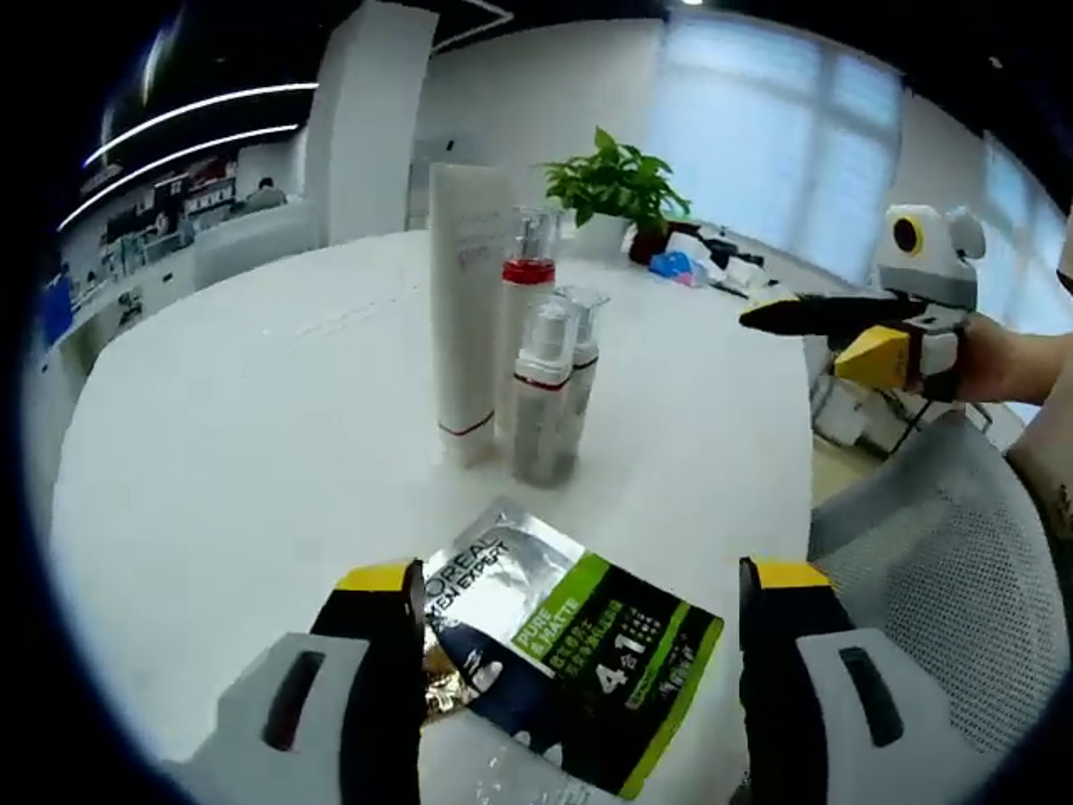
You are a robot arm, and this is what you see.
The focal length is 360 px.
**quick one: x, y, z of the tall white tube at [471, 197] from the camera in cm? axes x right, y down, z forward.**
[-4.7, -10.2, 14.1]

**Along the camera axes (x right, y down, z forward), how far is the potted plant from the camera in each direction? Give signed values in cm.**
[11.4, -55.1, 74.5]

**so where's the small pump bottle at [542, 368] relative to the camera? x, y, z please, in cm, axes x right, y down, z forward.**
[-1.4, -2.3, 18.1]

